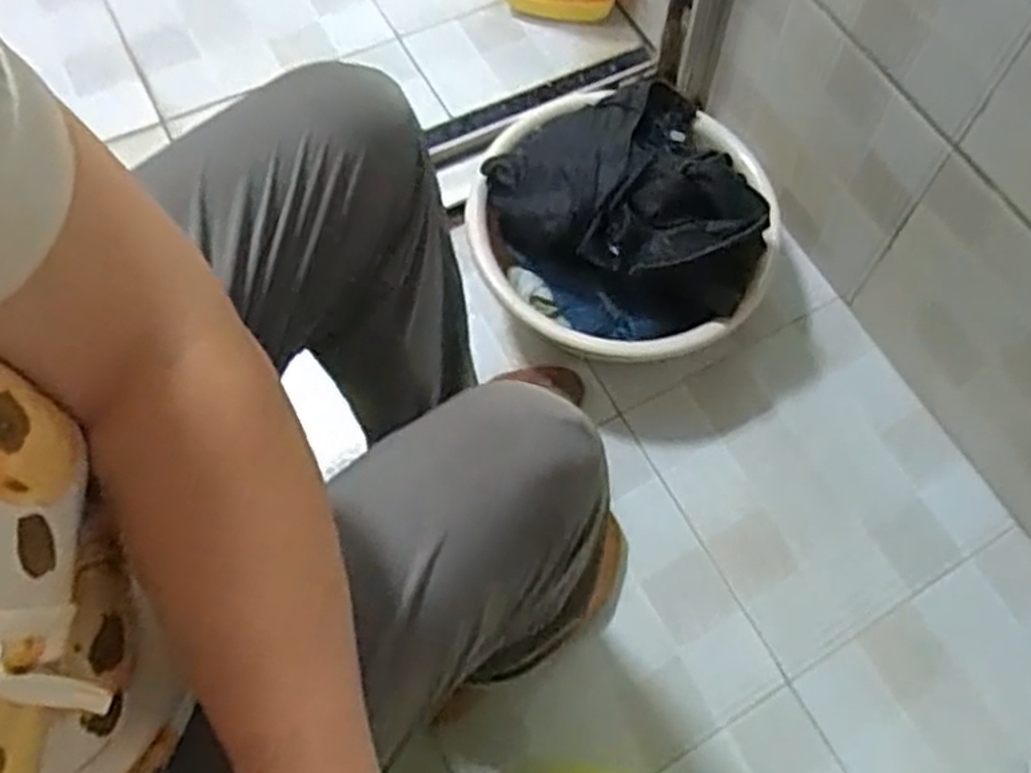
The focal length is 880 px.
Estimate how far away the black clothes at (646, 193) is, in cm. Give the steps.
Opposite edges: (480, 204), (774, 204)
Actual span: about 30.0 cm
Span in the image = 774 - 480 = 294 px
Distance from the camera = focal length * actual span / span in the image = 880 * 30.0 / 294 = 89.8 cm
